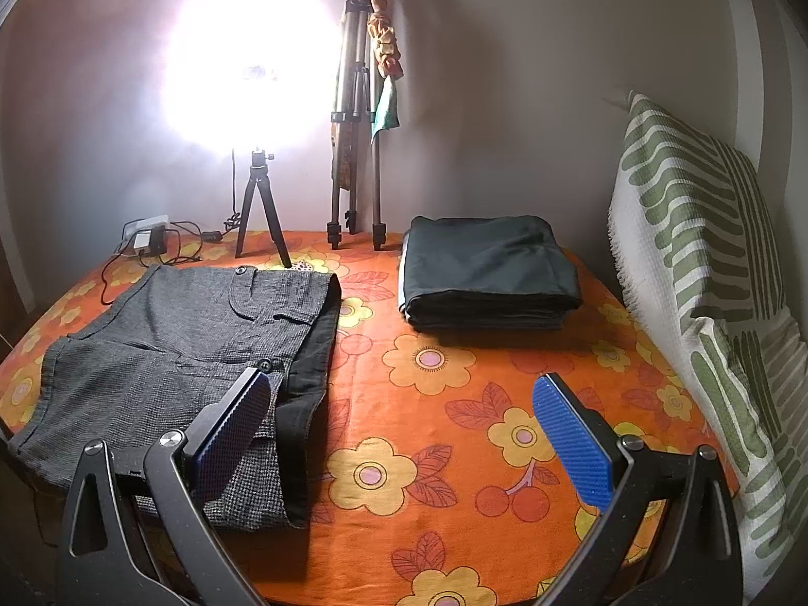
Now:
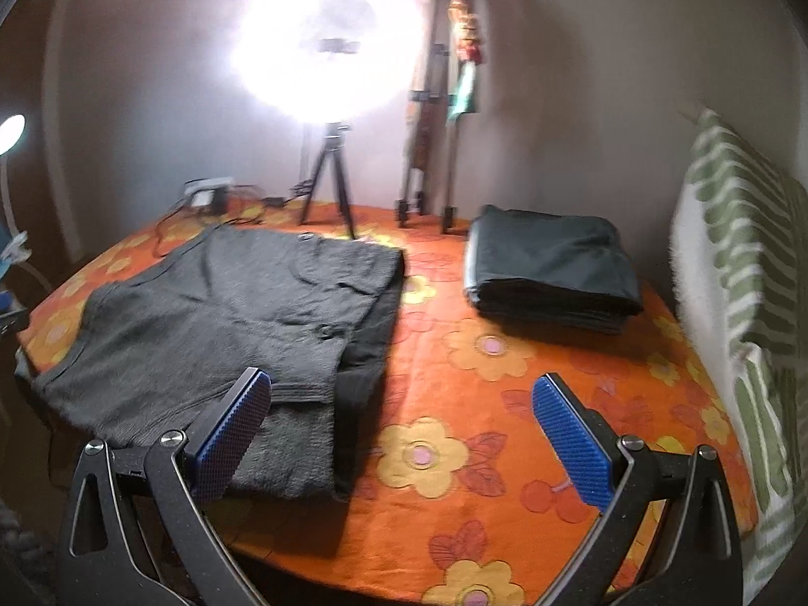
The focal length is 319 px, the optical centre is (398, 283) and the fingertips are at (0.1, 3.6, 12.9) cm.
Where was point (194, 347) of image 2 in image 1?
[147, 395]
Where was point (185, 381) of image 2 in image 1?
[143, 429]
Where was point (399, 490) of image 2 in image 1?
[353, 511]
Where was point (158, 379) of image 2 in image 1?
[120, 429]
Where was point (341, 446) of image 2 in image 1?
[290, 477]
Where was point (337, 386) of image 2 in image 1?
[278, 420]
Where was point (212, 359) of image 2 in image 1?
[165, 404]
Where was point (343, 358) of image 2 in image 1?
[282, 391]
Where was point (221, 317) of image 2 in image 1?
[168, 362]
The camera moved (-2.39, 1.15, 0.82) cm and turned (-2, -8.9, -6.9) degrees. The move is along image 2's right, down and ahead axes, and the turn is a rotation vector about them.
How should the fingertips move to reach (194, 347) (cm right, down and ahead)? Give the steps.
Same point in image 1: (147, 395)
Lens distortion: too large to triangulate
Estimated depth ~ 27.1 cm
Right of the camera ~ -20.6 cm
Down from the camera ~ 6.5 cm
Offset = (right, down, depth) - fingertips = (-20.6, 6.5, 27.1) - (0.1, 3.6, 12.9) = (-20.7, 2.9, 14.2) cm
Would the fingertips close on that exact spot? no
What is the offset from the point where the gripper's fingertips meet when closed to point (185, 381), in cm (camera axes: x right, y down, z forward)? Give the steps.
Same point in image 1: (143, 429)
Lens distortion: too large to triangulate
Estimated depth ~ 23.6 cm
Right of the camera ~ -19.7 cm
Down from the camera ~ 9.1 cm
Offset = (right, down, depth) - fingertips = (-19.7, 9.1, 23.6) - (0.1, 3.6, 12.9) = (-19.8, 5.5, 10.7) cm
Would the fingertips close on that exact spot? no
